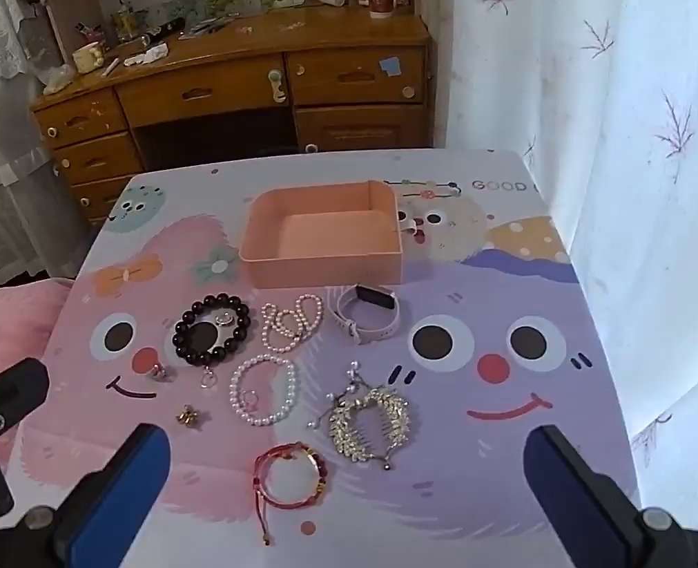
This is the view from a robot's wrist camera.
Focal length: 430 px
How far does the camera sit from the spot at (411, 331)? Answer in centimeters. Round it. 42
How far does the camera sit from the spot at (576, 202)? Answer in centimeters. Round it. 45
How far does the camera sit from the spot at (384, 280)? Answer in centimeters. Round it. 46
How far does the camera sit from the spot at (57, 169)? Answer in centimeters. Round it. 118
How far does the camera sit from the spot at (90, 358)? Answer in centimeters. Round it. 43
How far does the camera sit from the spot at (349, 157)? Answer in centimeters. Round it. 64
